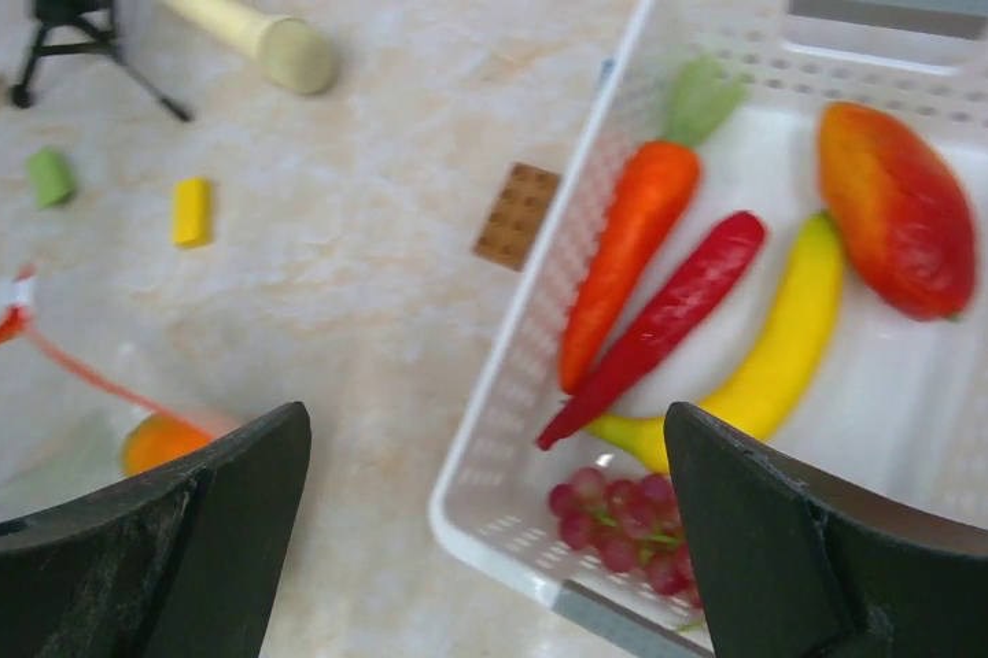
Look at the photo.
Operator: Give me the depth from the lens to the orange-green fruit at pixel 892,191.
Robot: 0.261 m
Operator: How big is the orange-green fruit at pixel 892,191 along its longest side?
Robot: 0.111 m
